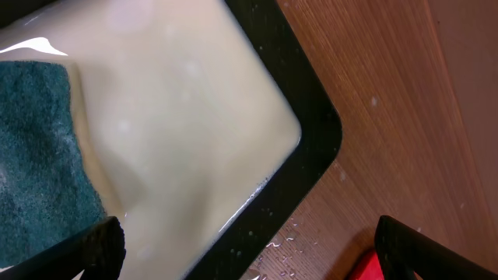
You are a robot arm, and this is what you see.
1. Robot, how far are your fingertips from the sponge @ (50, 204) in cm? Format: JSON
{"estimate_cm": 10.1}
